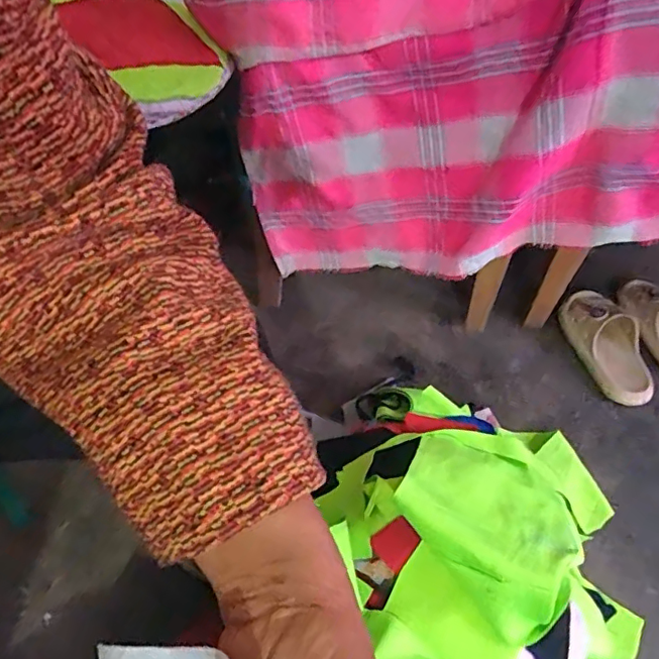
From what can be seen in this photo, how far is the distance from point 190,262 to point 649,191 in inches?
22.36

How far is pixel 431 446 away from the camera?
1.866 ft

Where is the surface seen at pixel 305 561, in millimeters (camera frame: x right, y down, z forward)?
(-9, 88, 215)

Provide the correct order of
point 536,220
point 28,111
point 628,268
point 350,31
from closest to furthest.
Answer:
point 28,111, point 350,31, point 536,220, point 628,268

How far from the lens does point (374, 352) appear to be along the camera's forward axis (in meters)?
0.906

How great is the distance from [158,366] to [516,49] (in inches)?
22.18

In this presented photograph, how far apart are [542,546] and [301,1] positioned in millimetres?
596

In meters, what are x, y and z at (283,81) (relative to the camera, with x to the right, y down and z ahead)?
(-0.054, -0.290, 0.659)

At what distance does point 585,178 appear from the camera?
641 millimetres

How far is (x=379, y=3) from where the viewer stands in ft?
1.947

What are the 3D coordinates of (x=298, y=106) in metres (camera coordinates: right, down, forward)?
(-0.038, -0.270, 0.683)

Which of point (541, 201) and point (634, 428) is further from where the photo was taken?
point (634, 428)

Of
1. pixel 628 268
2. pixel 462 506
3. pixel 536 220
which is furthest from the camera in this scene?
pixel 628 268

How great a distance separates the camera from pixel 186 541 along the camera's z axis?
8.95 inches

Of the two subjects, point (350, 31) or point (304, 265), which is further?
point (304, 265)

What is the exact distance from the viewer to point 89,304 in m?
0.257

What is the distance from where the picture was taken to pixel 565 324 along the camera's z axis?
0.936m

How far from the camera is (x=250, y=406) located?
9.57 inches

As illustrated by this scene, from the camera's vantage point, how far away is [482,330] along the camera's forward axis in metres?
0.921

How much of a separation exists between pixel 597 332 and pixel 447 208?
35.9 centimetres

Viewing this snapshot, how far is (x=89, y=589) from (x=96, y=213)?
561 millimetres

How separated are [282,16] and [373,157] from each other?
0.641 ft

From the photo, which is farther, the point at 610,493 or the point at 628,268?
the point at 628,268
